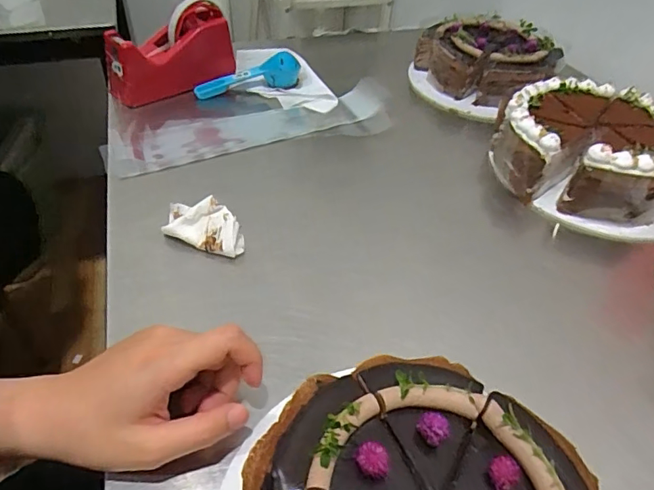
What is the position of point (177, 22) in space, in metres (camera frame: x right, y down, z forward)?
(-0.191, -0.284, 0.596)

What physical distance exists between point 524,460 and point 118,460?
0.208m

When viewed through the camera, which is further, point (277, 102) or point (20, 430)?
point (277, 102)

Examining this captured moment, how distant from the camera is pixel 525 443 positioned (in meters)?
0.248

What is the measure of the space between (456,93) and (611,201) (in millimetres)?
258

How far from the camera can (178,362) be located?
0.893ft

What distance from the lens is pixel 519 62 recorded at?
0.603 metres

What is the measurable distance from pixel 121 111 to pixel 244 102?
15.1cm

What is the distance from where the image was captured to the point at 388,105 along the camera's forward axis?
1.934 feet

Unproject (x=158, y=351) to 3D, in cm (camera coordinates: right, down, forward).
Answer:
(-9.4, 5.9, 27.4)

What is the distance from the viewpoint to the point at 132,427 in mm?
266

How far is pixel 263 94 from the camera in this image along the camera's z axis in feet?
2.026

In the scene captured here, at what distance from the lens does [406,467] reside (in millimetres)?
250

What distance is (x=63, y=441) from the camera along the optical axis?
0.267 meters

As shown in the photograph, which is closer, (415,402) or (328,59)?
(415,402)

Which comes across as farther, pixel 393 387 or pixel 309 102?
pixel 309 102

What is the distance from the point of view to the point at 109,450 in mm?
266

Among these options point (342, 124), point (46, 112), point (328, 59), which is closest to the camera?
point (342, 124)

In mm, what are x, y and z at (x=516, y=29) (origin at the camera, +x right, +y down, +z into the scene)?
(263, -301, 663)

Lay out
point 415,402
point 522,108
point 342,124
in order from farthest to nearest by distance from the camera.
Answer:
point 342,124 → point 522,108 → point 415,402

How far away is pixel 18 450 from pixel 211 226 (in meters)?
0.203

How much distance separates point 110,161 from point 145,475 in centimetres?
31.1

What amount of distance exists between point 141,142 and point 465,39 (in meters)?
0.421
